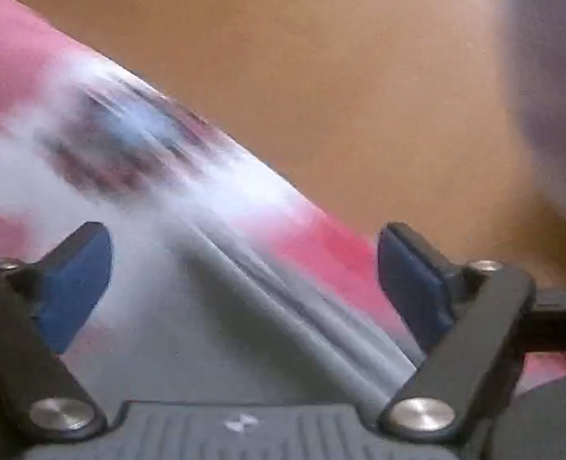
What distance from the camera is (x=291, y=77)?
1.042m

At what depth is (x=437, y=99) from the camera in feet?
3.108

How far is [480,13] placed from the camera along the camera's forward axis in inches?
39.12

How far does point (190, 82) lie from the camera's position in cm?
109.8

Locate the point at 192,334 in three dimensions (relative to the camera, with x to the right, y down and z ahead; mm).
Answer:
(-46, 55, 312)

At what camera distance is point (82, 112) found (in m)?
0.413

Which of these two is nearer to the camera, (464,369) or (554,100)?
(464,369)

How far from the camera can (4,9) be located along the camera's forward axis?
1.714 feet

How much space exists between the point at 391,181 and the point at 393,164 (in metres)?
0.030

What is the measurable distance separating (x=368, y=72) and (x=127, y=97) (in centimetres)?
65.0

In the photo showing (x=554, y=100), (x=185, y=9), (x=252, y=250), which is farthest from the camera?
(x=185, y=9)

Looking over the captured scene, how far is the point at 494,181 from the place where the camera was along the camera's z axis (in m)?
0.859

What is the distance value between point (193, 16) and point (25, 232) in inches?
35.92

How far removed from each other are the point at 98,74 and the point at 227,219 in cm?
19.1

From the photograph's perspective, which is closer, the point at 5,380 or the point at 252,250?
the point at 5,380

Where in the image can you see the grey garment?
(231, 324)

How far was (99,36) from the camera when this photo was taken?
4.012 feet

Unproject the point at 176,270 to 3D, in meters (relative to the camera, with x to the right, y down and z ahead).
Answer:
(-0.058, 0.023, 0.335)
